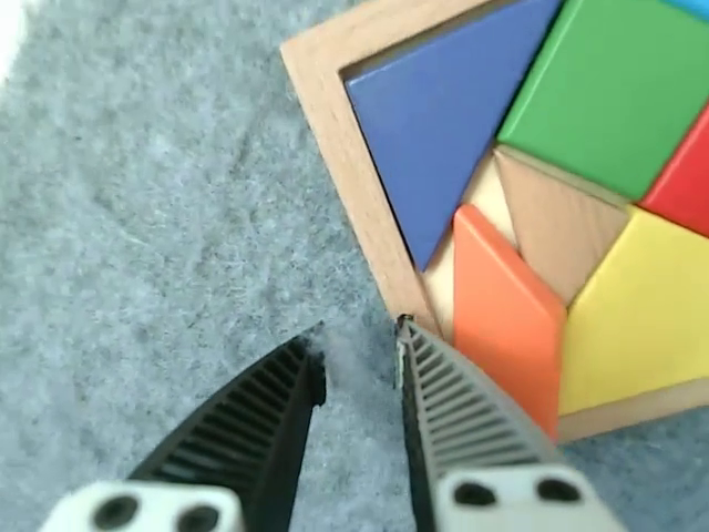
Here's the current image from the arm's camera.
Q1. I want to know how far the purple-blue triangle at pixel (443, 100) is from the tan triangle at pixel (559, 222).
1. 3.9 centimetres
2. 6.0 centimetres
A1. 1

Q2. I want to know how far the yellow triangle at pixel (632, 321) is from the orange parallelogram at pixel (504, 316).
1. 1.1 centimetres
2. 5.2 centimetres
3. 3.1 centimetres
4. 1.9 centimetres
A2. 3

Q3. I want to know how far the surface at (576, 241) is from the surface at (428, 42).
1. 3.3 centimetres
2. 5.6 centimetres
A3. 2

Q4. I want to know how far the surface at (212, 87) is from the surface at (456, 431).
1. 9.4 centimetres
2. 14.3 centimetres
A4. 1

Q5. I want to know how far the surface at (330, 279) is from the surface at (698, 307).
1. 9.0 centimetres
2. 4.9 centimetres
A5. 1

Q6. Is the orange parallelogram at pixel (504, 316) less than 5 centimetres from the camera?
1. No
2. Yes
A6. 1

